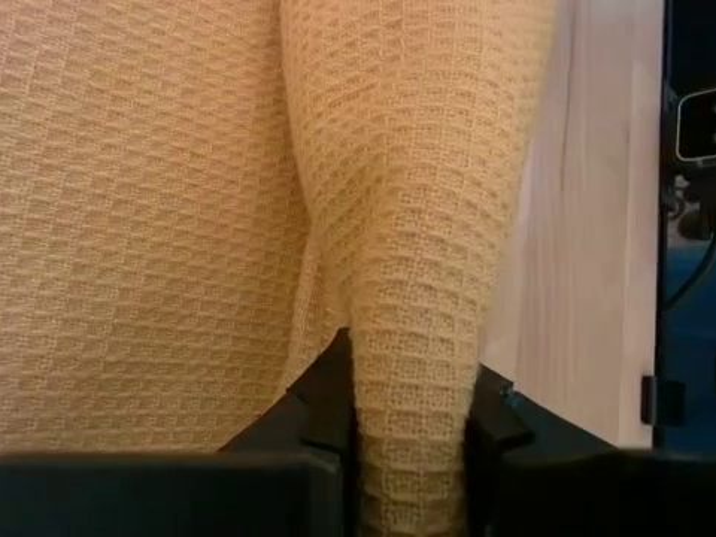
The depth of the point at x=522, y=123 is 89 mm.
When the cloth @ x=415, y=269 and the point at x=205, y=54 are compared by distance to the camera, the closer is the cloth @ x=415, y=269.
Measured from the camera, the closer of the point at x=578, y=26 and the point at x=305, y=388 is the point at x=305, y=388.
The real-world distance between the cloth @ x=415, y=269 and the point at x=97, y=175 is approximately 63 mm.
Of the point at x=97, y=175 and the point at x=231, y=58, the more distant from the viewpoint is the point at x=231, y=58.
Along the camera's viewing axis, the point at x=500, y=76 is 87 mm out.
